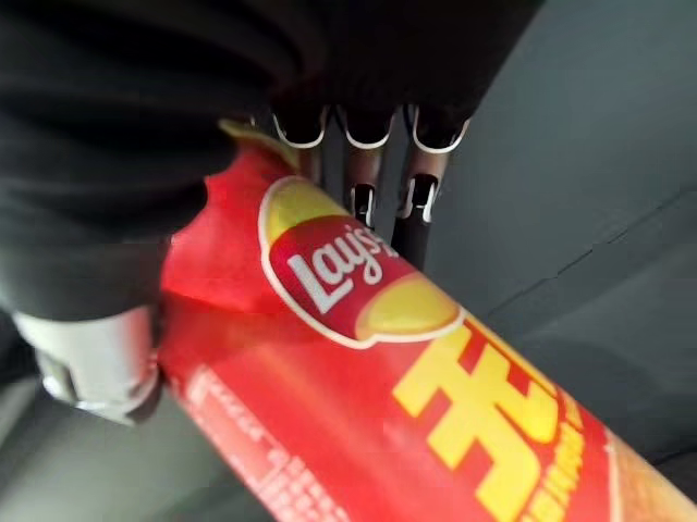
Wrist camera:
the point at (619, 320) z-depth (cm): 33
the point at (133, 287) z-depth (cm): 6
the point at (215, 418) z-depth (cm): 8
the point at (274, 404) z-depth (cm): 8
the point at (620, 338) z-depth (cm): 34
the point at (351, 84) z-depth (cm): 7
